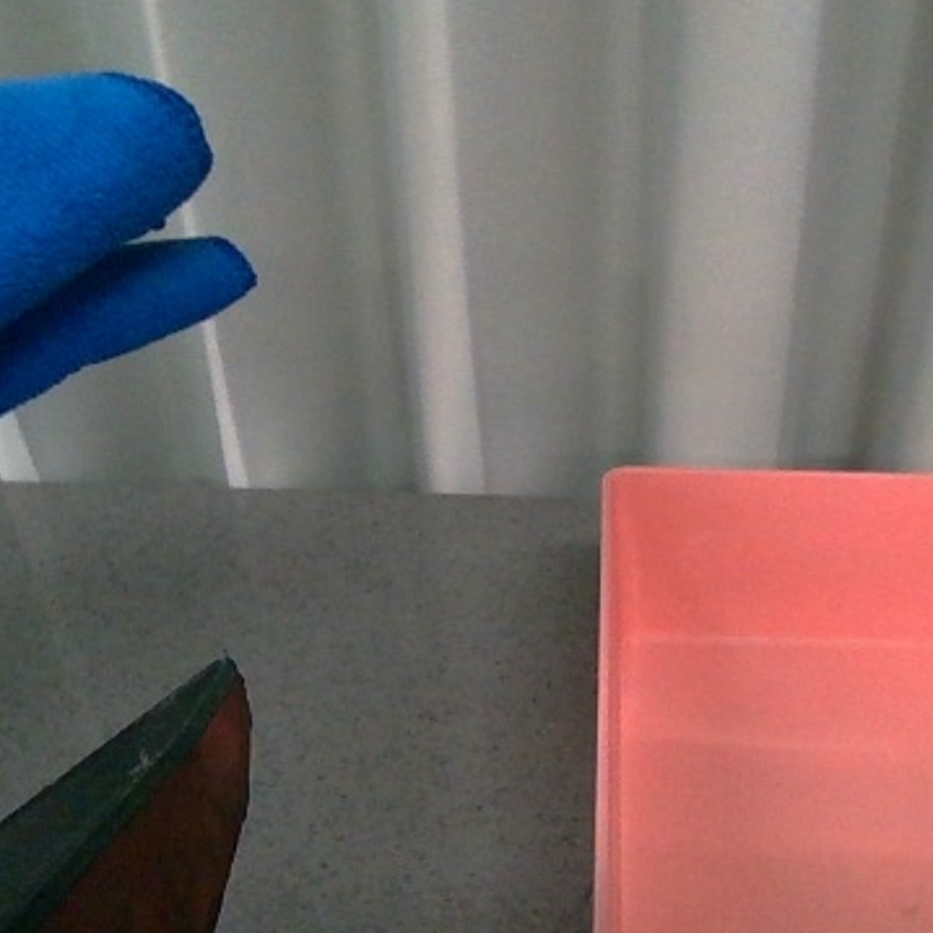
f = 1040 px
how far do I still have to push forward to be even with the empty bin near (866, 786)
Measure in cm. About 26.1cm.
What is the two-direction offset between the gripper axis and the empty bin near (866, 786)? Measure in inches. It's 4.9in to the right and 11.8in down in the gripper's frame.
